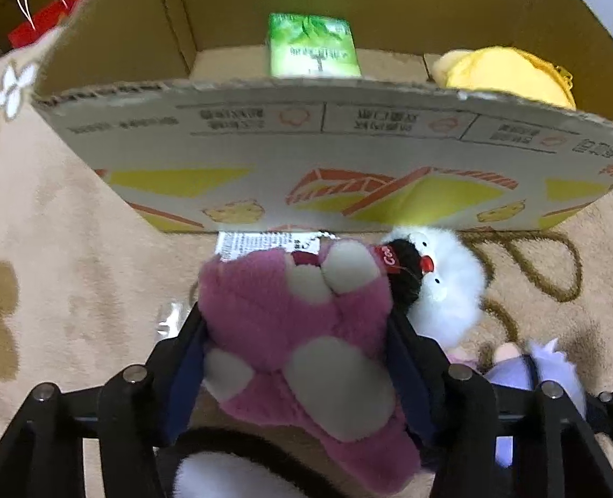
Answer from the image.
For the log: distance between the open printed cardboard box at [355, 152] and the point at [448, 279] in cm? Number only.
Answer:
7.0
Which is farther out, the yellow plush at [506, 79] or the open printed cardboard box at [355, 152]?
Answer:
yellow plush
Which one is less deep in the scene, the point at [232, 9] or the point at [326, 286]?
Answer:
point at [326, 286]
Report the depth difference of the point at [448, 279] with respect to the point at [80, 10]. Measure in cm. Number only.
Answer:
5.8
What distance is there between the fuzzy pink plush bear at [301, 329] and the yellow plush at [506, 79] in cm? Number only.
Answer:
16.8
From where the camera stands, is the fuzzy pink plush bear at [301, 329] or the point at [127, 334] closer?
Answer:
fuzzy pink plush bear at [301, 329]
